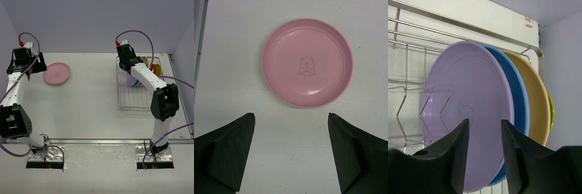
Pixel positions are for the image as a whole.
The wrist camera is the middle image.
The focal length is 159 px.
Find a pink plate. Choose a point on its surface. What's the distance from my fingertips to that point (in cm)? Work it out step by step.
Where the fingertips would meet: pixel (290, 116), depth ≈ 14.9 cm
Pink plate: pixel (307, 62), depth ≈ 36.3 cm
Forward = object depth − fingertip depth = 36.3 − 14.9 = 21.4 cm
Right of the fingertips ≈ 3.0 cm
Down from the fingertips ≈ -10.0 cm
Distance = √(forward² + right² + down²) = √(21.4² + 3.0² + (-10.0)²) = 23.8 cm
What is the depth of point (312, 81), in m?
0.364
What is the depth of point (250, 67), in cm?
35.4
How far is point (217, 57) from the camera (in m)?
0.347
